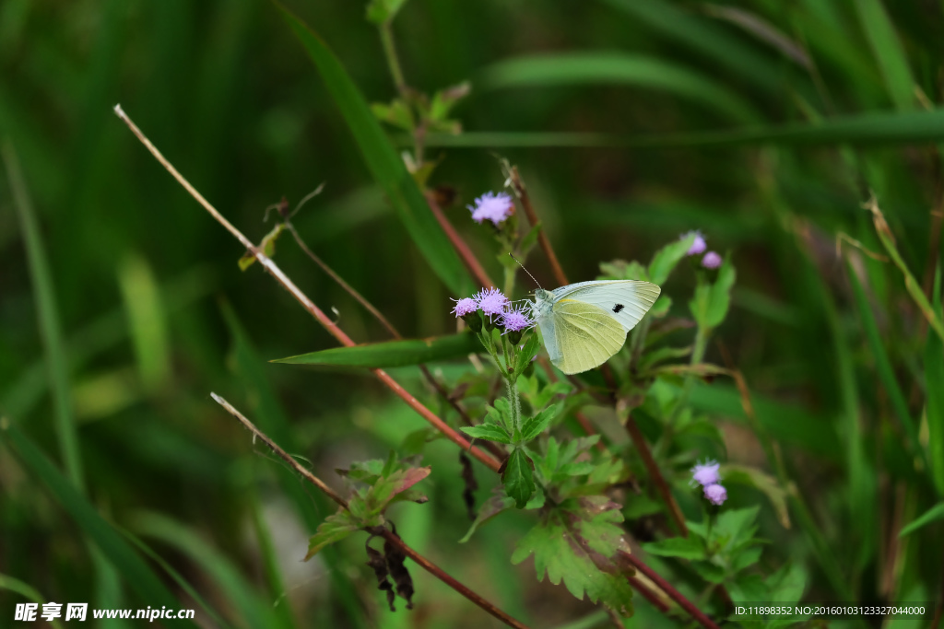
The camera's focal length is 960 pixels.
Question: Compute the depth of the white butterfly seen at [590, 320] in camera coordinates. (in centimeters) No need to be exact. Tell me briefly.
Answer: Around 23 cm.

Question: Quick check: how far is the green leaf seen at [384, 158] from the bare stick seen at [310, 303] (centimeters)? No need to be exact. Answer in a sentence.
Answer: They're about 5 cm apart.

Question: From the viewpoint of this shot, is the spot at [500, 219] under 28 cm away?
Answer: Yes

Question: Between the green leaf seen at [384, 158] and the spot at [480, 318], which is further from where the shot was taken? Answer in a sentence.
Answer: That's the green leaf seen at [384, 158].

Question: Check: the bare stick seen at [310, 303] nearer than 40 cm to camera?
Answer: Yes

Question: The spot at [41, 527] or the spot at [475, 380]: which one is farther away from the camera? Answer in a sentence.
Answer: The spot at [41, 527], it's more distant.

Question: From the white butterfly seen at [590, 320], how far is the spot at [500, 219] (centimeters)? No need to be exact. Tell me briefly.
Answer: Close to 3 cm.

